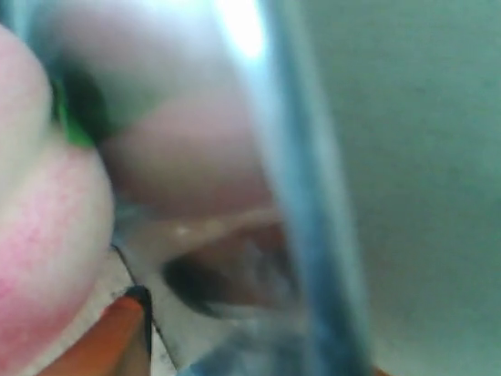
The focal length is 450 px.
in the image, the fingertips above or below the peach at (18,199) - below
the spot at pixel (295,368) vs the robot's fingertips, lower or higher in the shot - lower
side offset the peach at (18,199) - 3.5 cm to the left
